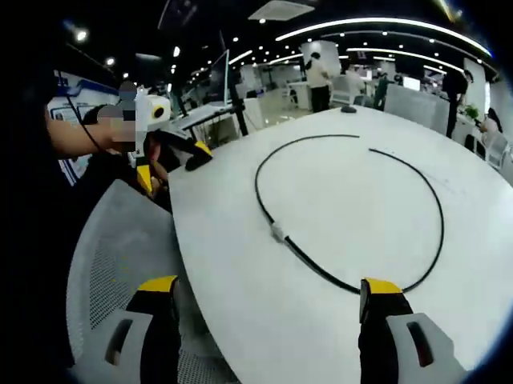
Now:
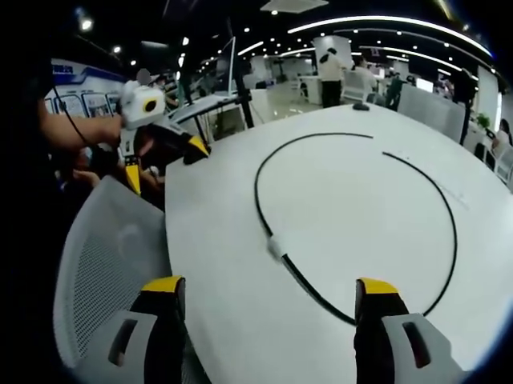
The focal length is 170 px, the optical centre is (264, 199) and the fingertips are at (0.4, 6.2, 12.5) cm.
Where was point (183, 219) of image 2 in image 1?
[191, 218]
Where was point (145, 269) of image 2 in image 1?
[157, 265]
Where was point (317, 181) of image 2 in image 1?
[311, 177]
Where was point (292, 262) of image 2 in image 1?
[294, 243]
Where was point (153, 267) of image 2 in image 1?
[164, 263]
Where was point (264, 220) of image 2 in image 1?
[266, 212]
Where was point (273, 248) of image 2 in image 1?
[276, 233]
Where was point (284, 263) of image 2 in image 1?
[287, 244]
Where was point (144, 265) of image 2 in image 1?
[156, 261]
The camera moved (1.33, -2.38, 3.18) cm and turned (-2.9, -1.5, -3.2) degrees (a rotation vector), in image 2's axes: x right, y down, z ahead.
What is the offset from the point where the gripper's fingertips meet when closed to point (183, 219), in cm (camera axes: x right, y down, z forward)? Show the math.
Match in image 1: (191, 218)
Lens distortion: too large to triangulate
Estimated depth: about 31.0 cm
Right of the camera: about -16.0 cm
Down from the camera: about 4.1 cm
Offset = (right, down, depth) - fingertips = (-16.0, 4.1, 31.0) - (0.4, 6.2, 12.5) = (-16.4, -2.1, 18.5) cm
Between the fingers? no
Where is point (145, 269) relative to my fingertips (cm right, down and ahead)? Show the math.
Match in image 1: (157, 265)
Lens distortion: too large to triangulate
Estimated depth: about 21.4 cm
Right of the camera: about -19.8 cm
Down from the camera: about 11.7 cm
Offset = (right, down, depth) - fingertips = (-19.8, 11.7, 21.4) - (0.4, 6.2, 12.5) = (-20.2, 5.5, 8.9) cm
Between the fingers? no
